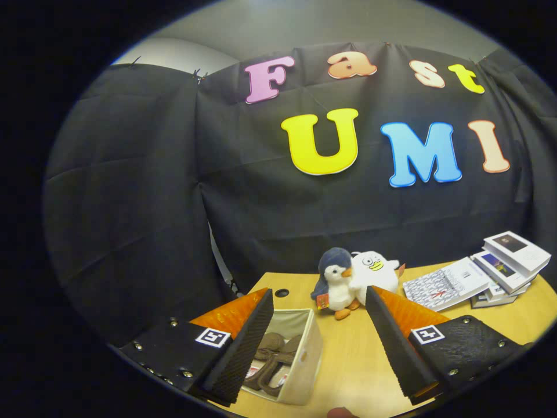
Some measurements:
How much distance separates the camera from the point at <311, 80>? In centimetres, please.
about 67.8cm
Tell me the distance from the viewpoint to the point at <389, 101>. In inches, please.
about 22.8in
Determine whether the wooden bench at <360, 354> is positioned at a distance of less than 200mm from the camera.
no
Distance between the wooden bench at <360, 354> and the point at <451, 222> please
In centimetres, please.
about 71.1cm
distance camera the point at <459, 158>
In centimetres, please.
about 50.1cm
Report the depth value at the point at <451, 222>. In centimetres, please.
about 56.5cm
